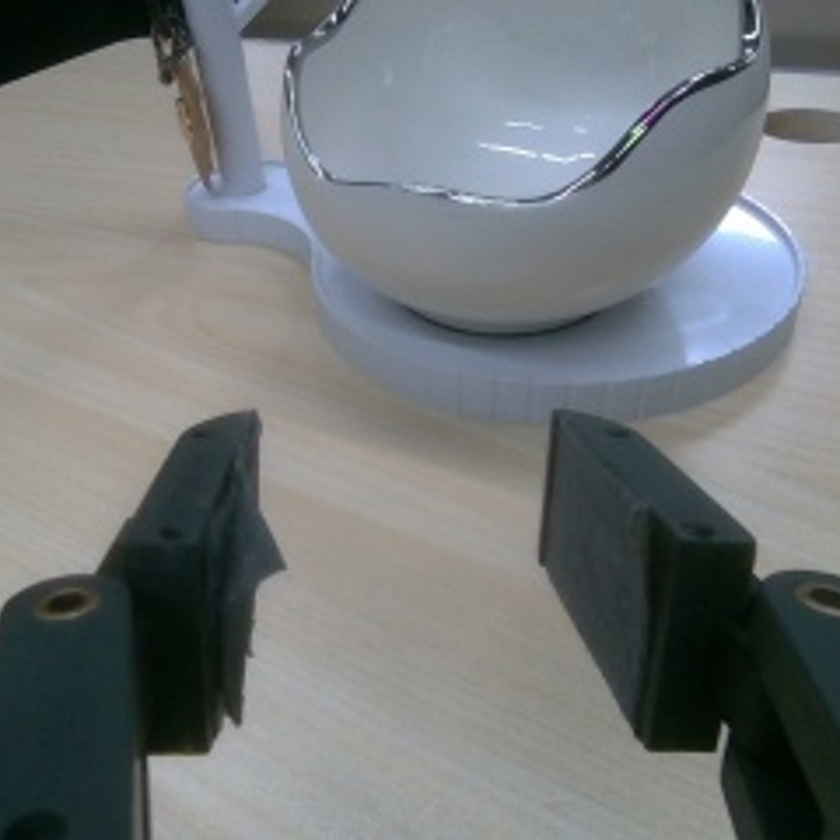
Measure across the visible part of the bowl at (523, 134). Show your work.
Actual size ≈ 12.0 cm
Edges: (288, 166), (750, 166)
Size in pixels = 750 - 288 = 462 px
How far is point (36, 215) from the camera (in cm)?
38.2
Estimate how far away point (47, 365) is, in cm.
27.5
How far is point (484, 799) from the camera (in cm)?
14.4
